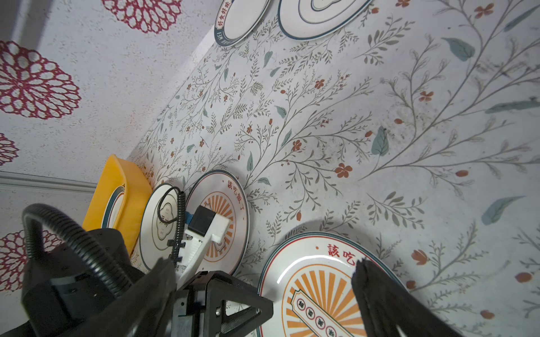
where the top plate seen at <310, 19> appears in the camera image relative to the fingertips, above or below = Above.
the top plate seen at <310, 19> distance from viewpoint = 12.1 inches.
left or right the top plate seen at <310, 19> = Right.
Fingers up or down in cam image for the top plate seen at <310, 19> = Up.
